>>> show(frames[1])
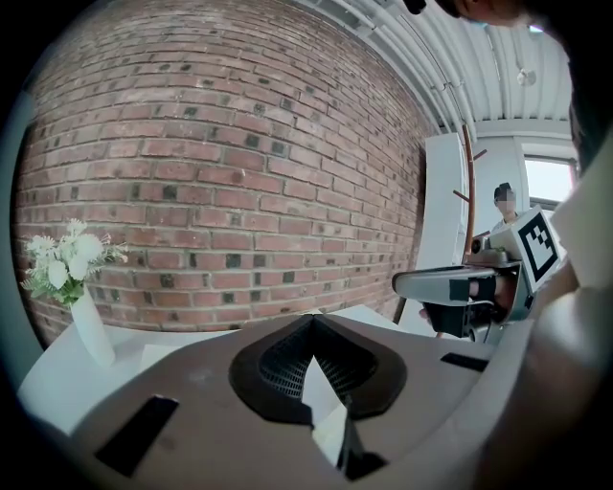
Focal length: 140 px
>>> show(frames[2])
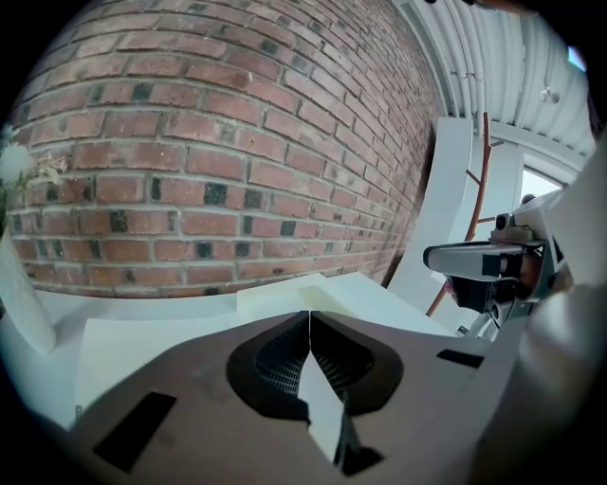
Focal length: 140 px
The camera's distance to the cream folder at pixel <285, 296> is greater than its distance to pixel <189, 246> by 8.2 cm.
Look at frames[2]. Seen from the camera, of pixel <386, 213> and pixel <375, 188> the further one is pixel <386, 213>.
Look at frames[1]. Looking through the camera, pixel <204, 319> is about 35.7 cm away.
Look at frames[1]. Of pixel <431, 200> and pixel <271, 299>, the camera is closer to pixel <271, 299>.
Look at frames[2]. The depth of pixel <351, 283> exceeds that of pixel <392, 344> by 47.5 cm.
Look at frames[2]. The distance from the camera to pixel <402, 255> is 116.1 cm.
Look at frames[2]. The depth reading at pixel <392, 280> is 98.7 cm.
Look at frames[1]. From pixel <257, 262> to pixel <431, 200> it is 113.5 cm.
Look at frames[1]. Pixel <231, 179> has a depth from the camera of 34.3 cm.
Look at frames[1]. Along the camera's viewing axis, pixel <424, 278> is 11.8 cm out.
